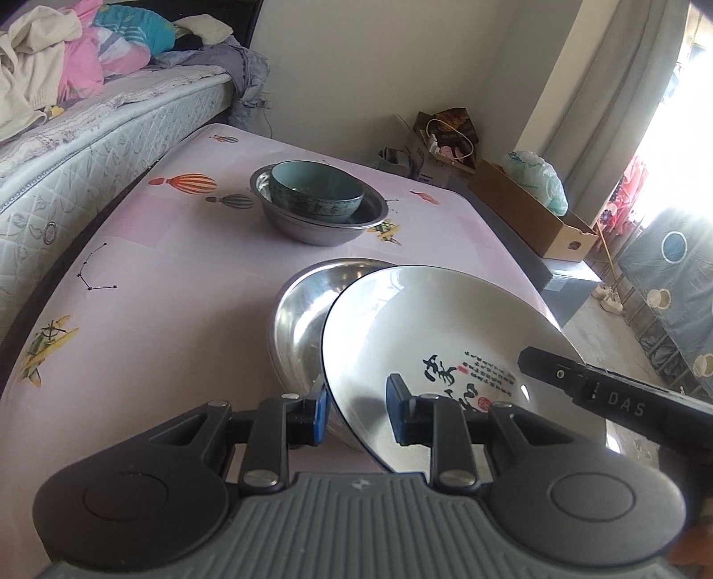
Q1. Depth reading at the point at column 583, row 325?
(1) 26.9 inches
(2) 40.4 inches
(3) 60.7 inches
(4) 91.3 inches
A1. (3) 60.7 inches

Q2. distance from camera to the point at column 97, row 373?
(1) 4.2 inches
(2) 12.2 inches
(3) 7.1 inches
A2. (3) 7.1 inches

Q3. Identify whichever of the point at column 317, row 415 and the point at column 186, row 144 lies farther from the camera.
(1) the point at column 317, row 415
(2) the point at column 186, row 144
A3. (2) the point at column 186, row 144

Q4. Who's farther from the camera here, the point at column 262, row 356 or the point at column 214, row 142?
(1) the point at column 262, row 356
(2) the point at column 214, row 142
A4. (2) the point at column 214, row 142

